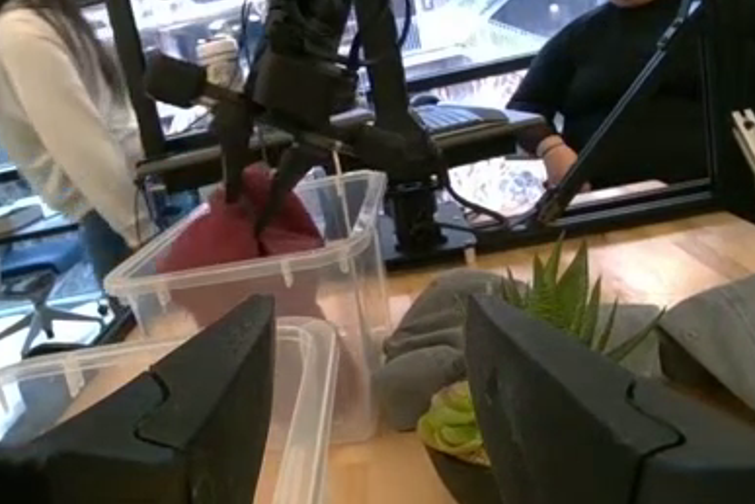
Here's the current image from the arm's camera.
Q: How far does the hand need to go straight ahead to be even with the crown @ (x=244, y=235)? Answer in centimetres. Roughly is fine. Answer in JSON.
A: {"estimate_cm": 34}
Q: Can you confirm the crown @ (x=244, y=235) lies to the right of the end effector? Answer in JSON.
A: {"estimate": false}
